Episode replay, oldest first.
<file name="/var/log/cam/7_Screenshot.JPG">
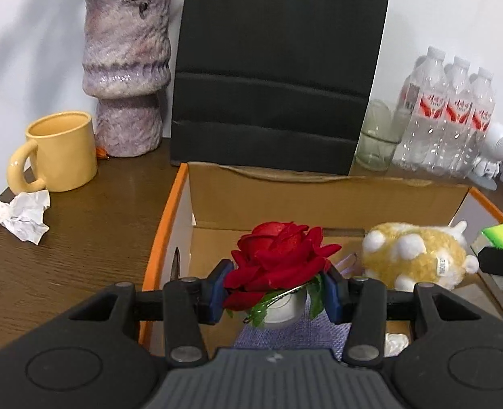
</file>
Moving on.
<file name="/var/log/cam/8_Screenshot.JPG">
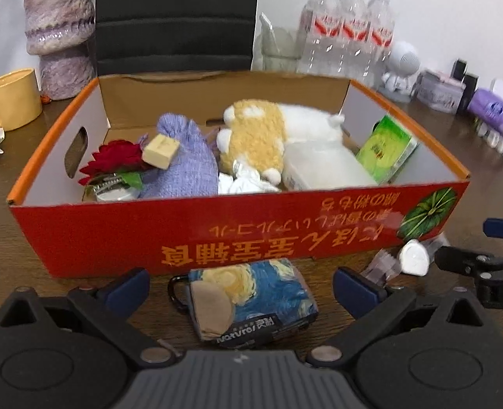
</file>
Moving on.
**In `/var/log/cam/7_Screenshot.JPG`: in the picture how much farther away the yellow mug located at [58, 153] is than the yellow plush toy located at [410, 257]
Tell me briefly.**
by 11.7 centimetres

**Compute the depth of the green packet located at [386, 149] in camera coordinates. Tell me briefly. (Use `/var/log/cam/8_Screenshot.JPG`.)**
Looks like 26.5 centimetres.

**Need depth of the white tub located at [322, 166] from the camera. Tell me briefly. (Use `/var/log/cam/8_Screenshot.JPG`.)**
It's roughly 23.6 centimetres from the lens.

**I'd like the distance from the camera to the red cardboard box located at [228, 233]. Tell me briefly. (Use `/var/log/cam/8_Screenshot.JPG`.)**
I'd estimate 16.6 centimetres.

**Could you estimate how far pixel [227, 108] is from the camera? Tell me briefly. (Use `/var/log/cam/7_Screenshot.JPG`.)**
The camera is 37.5 centimetres from pixel [227, 108].

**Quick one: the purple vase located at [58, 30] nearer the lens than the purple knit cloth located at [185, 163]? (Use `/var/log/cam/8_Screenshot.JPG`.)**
No.

